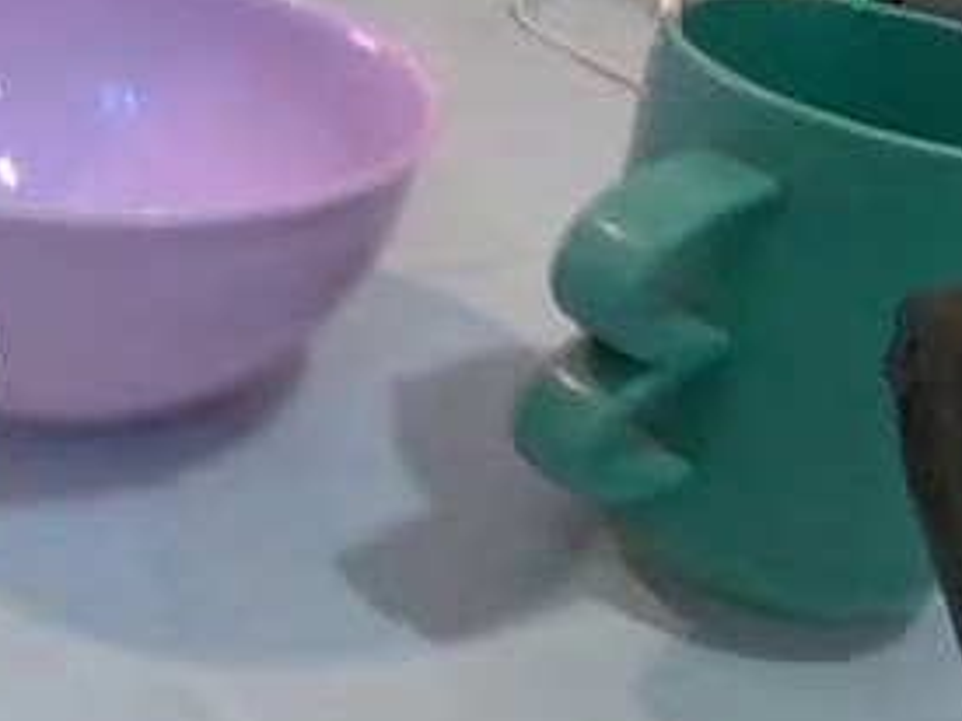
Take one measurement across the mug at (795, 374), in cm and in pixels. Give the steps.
True size ≈ 11.0 cm
Endpoints: (702, 589), (952, 18)
Size in the image = √((952 − 702)² + (589 − 18)²) = 623 px
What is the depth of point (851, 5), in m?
0.254
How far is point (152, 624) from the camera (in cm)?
22.6
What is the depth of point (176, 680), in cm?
21.6
